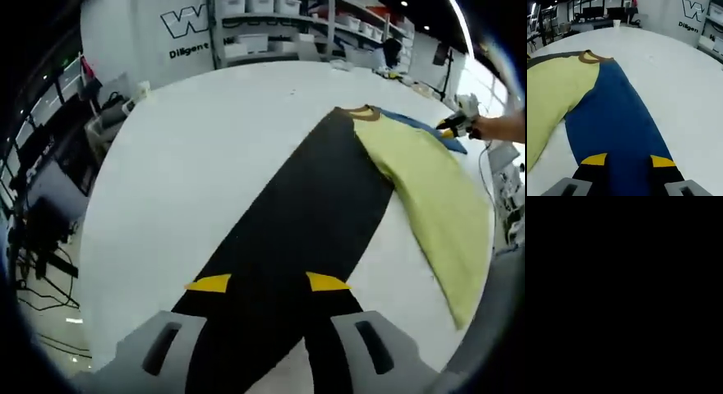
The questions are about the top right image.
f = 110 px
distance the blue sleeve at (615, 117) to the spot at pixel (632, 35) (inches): 24.8
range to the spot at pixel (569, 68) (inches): 10.5
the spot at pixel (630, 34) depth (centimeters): 62.0
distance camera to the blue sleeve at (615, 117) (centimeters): 15.0
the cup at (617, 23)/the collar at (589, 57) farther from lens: cup
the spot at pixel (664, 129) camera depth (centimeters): 15.3
